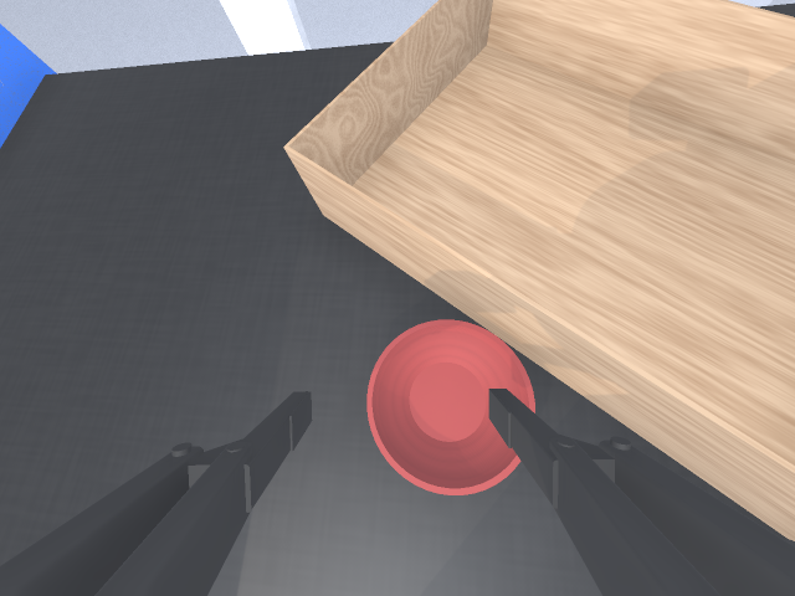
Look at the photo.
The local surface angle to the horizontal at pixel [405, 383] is 40 deg.
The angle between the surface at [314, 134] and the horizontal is 90 deg.
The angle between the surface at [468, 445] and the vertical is 50 deg.
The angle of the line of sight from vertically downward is 21 deg.
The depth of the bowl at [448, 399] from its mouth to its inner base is 0.02m.
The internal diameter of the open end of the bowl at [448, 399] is 0.08m.
